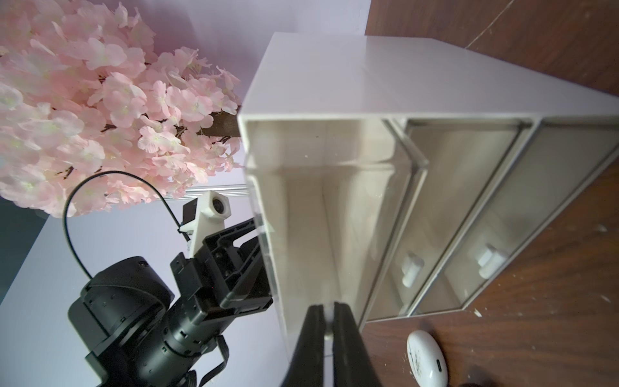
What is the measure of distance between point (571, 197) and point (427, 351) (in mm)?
168

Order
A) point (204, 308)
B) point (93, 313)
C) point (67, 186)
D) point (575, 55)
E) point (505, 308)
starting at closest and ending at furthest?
point (575, 55)
point (505, 308)
point (204, 308)
point (93, 313)
point (67, 186)

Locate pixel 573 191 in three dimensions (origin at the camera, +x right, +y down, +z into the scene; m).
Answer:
(0.121, -0.002, 0.103)

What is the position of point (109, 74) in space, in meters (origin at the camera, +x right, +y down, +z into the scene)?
(-0.266, -0.140, 0.272)

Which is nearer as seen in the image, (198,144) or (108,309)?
(108,309)

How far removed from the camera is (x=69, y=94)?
266mm

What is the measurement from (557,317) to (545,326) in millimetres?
10

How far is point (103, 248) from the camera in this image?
2.152ft

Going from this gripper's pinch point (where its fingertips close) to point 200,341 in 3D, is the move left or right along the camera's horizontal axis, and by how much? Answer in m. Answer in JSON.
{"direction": "left", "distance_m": 0.115}

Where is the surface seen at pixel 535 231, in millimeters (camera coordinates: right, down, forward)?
(118, 19, 119)

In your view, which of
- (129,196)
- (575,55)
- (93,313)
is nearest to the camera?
(575,55)

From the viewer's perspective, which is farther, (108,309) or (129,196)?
(129,196)

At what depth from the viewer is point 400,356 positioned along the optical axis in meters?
0.312

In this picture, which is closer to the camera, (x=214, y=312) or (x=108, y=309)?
(x=214, y=312)

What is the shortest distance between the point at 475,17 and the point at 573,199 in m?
0.129

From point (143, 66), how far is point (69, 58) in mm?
70

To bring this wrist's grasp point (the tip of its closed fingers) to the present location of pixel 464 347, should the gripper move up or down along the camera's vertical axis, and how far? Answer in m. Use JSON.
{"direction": "down", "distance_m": 0.069}

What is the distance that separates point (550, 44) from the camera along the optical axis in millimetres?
110

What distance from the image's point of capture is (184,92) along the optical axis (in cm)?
29.8

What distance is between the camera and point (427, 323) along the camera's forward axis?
0.773 feet

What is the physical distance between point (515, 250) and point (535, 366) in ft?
0.209

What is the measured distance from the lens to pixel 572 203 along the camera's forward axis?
0.104 m

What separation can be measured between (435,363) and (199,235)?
25.9 centimetres

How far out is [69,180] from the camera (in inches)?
11.09

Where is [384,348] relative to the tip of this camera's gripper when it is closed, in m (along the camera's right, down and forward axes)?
(0.111, 0.199, 0.282)

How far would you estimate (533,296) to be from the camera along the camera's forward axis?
12.4 cm

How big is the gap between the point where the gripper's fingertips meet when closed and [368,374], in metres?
0.039
